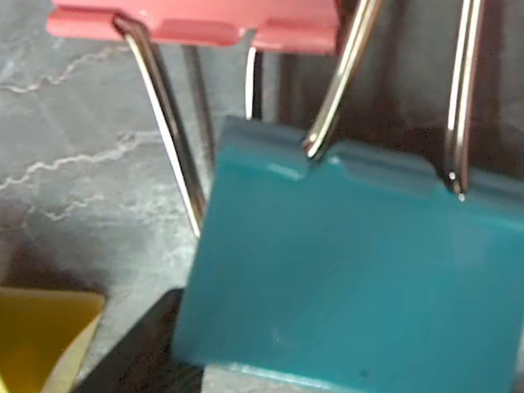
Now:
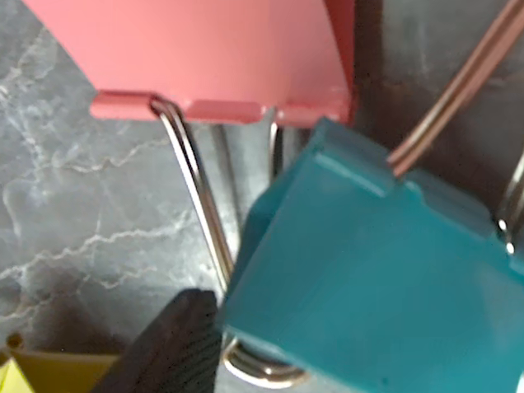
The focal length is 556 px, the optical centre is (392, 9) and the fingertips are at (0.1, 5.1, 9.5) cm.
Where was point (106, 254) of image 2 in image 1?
[51, 183]
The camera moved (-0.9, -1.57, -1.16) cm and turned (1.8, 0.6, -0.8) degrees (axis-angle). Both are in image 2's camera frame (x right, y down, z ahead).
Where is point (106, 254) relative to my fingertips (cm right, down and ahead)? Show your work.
Match in image 1: (51, 183)
Lens distortion: small
With the camera's turn undone = (51, 183) rotated by (-1.8, -0.6, 0.8) degrees = (37, 199)
Disparity in x = 37 - 106 = -69 px
Pixels from centre = 37 - 392 = -355 px
Depth = (focal length × move right - pixels from centre × move ahead) / disparity = (556 × (-0.9) - (-355) × (-1.16)) / (-69) = (-500.4 - 411.8) / (-69) = -912.2 / (-69) = 13.2 cm
Right of the camera ≈ -6.8 cm
Down from the camera ≈ 5.4 cm
From the fingertips = (right, down, depth) - fingertips = (-6.8, 5.4, 13.2) - (0.1, 5.1, 9.5) = (-6.9, 0.3, 3.7) cm
If I closed now, would that point be between the fingertips? no
